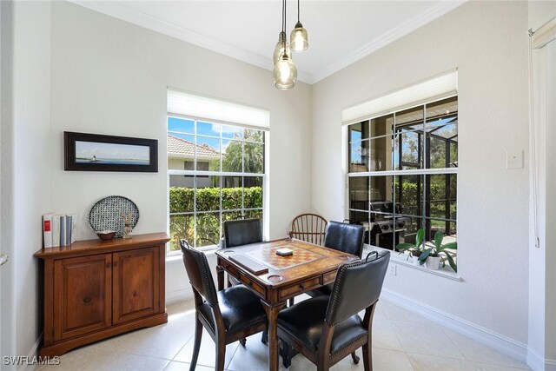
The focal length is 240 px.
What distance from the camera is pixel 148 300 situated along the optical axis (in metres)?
2.29

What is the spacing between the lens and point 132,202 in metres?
2.51

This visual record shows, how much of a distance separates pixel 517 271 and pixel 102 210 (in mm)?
3656

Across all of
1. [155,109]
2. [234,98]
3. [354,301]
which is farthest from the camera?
[234,98]

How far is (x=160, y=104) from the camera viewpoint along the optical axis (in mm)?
2678

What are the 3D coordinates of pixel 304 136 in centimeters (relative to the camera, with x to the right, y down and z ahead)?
(42, -78, 388)

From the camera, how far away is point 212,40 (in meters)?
2.93

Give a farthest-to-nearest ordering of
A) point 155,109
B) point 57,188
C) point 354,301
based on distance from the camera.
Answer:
point 155,109
point 57,188
point 354,301

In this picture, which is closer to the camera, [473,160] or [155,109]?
[473,160]

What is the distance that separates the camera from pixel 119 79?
8.06 feet

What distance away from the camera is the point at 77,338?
1967 millimetres

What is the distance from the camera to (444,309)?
7.79ft

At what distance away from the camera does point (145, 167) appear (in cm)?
258

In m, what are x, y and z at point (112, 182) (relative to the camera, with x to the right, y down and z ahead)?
(-1.66, -0.03, 2.43)

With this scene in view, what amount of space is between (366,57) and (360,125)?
0.84 meters

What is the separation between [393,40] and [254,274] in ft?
9.61

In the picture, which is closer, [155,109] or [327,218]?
[155,109]

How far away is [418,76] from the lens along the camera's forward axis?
8.40 ft

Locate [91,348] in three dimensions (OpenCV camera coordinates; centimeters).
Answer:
(-153, 134, 199)

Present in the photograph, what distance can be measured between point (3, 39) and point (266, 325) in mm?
2491

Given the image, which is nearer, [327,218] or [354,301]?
[354,301]

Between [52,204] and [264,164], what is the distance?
235 cm

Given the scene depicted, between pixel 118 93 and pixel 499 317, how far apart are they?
159 inches
